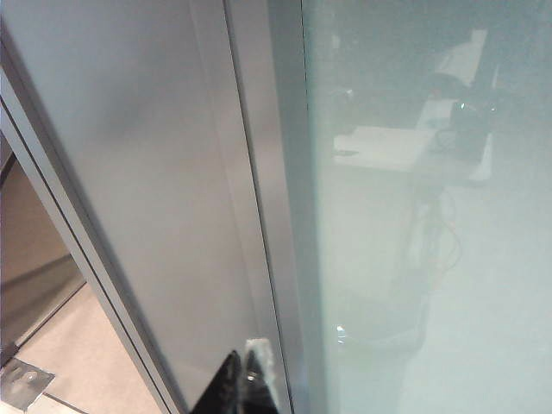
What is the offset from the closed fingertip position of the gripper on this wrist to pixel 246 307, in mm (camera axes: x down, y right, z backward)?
(81, -32, -362)

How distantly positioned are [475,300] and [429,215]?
108mm

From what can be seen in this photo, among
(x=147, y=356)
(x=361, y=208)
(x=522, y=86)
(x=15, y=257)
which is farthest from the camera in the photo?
(x=15, y=257)

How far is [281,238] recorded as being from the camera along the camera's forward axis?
36.1cm

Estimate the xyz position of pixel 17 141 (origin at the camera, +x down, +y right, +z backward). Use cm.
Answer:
(-6.5, -26.5, -39.7)

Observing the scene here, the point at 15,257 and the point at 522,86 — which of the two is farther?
the point at 15,257

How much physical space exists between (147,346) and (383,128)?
1.585 ft

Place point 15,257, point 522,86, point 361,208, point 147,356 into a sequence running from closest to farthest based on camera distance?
point 522,86, point 361,208, point 147,356, point 15,257

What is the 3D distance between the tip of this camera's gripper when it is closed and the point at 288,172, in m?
0.238

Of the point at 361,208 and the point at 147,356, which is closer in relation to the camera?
the point at 361,208

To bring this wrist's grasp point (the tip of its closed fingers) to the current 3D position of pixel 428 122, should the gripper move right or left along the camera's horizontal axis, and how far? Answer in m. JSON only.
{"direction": "right", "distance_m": 0.123}

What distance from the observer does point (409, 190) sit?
13.51 inches

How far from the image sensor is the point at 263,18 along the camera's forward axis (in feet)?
0.840

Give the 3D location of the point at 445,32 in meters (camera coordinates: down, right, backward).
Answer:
(-0.118, 0.111, -0.267)

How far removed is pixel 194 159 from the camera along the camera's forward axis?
35.6 centimetres

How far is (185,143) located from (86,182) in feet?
0.481

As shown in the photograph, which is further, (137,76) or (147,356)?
(147,356)

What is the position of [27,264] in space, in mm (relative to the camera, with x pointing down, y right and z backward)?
(293, -1268, -1969)

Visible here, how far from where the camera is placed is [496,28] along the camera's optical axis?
256mm

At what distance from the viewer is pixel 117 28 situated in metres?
0.307

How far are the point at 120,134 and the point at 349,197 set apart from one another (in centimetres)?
22.4

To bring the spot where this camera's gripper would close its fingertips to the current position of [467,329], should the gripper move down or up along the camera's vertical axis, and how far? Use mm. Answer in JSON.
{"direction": "down", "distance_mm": 92}

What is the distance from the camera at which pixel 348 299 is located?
449 millimetres

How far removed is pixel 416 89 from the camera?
0.294 m

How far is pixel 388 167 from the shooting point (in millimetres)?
338

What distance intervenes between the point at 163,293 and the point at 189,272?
0.071 metres

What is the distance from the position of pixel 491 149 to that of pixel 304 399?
39.0 centimetres
